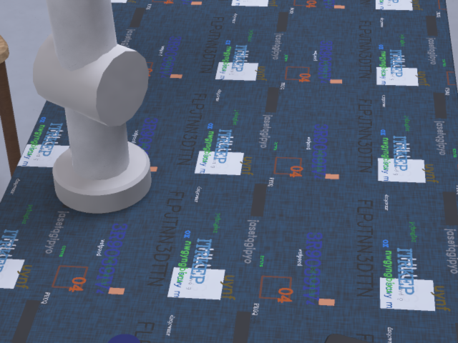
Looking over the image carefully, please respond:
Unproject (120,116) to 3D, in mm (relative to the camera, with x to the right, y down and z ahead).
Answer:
(-125, -63, 1238)

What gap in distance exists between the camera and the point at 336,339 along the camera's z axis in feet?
3.62

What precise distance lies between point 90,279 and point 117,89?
0.711 ft

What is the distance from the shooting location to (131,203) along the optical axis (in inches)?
51.18

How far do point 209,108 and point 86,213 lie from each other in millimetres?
273

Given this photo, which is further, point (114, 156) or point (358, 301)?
point (114, 156)

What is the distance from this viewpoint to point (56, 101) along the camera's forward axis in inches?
48.93

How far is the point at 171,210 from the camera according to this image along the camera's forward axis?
1.30m

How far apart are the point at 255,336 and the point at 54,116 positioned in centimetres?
51.0

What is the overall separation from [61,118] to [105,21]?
1.041 ft

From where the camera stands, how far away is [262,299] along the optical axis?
1166 millimetres

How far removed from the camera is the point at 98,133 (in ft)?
4.11

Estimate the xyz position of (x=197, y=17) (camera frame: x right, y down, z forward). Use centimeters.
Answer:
(-5.1, -24.5, 170.1)

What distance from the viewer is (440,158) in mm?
1372

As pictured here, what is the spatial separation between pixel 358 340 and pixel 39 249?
15.38 inches

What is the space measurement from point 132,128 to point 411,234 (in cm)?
41.7

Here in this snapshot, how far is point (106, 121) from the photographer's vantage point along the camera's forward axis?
122.0 centimetres

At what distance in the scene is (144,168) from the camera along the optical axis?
51.63 inches

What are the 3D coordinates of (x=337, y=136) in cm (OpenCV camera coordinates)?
(14.3, -4.6, 141.9)

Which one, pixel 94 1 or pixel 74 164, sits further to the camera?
pixel 74 164
